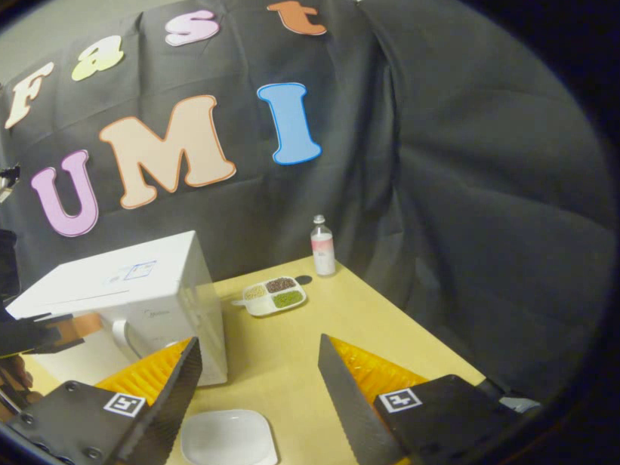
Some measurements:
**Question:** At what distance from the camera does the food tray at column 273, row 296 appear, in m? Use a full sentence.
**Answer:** Measured from the camera, the food tray at column 273, row 296 is 0.601 m away.

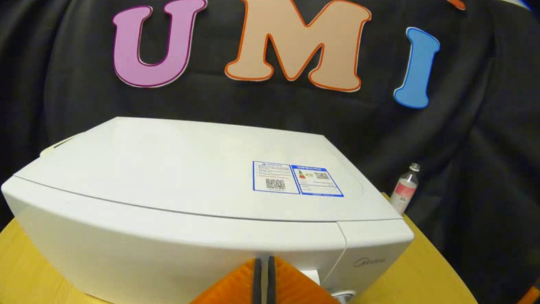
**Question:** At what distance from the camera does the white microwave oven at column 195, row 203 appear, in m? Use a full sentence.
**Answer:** Measured from the camera, the white microwave oven at column 195, row 203 is 0.145 m away.

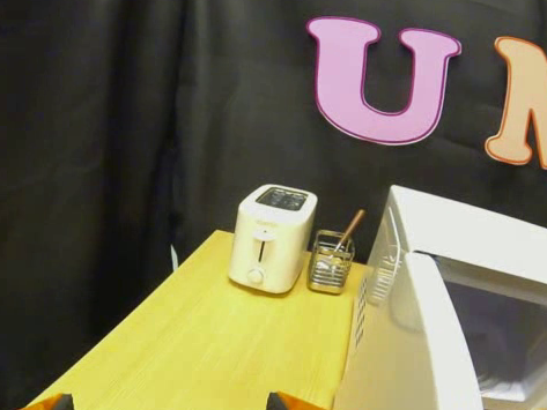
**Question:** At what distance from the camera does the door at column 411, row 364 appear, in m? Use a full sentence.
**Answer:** Measured from the camera, the door at column 411, row 364 is 0.227 m away.

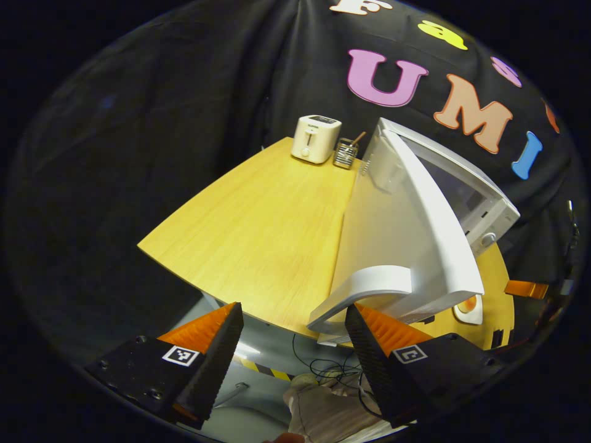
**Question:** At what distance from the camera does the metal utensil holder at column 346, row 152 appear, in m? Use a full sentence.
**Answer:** Measured from the camera, the metal utensil holder at column 346, row 152 is 0.656 m away.

